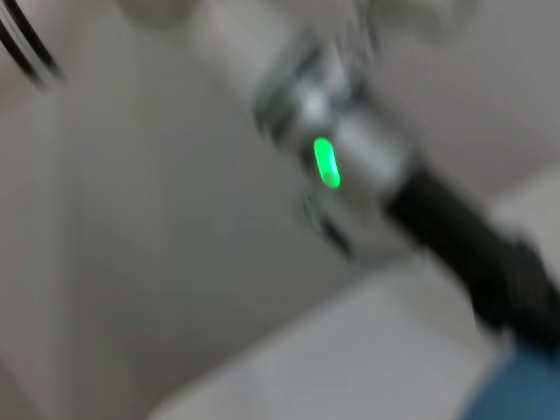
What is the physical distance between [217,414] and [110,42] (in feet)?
1.801

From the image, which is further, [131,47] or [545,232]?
[131,47]

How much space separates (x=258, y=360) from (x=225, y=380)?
0.131 feet

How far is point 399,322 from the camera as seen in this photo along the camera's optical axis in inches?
23.95

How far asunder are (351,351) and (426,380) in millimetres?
103

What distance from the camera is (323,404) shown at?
558 millimetres

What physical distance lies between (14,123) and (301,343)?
1.938 ft

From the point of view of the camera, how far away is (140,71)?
37.06 inches

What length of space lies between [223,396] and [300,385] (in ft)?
0.313

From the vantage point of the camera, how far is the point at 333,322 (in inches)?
26.35

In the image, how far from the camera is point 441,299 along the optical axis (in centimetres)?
60.8

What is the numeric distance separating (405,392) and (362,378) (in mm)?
54

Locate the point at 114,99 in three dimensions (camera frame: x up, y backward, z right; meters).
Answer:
(0.163, -0.972, -0.244)

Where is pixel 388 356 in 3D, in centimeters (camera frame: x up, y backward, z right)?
(-13.1, -57.0, 9.7)

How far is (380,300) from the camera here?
66.1 cm

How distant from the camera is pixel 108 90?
96.3 centimetres

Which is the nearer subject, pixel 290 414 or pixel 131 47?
pixel 290 414

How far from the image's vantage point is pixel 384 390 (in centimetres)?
53.2

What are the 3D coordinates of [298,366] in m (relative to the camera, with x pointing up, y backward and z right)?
(-0.153, -0.632, 0.018)

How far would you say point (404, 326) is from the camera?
598mm
